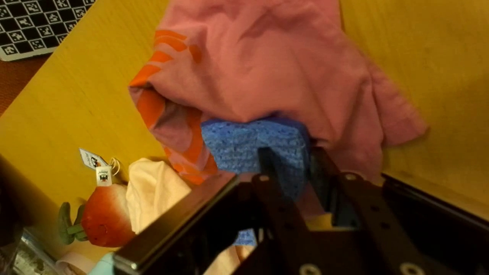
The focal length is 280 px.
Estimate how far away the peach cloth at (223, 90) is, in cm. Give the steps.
Actual size ≈ 16.8 cm
Edges: (130, 92), (397, 88)
Size in pixels = √((397 - 130)² + (92 - 88)²) = 267 px
Distance = focal length · actual size / size in pixels = 280 · 16.8 / 267 = 17.6 cm
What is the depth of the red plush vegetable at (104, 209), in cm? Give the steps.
Actual size ≈ 7.7 cm
Edges: (100, 186), (111, 247)
Size in pixels = √((111 - 100)² + (247 - 186)²) = 62 px
Distance = focal length · actual size / size in pixels = 280 · 7.7 / 62 = 34.8 cm
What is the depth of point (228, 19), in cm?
17.9
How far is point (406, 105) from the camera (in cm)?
18.5
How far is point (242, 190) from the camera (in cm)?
12.4
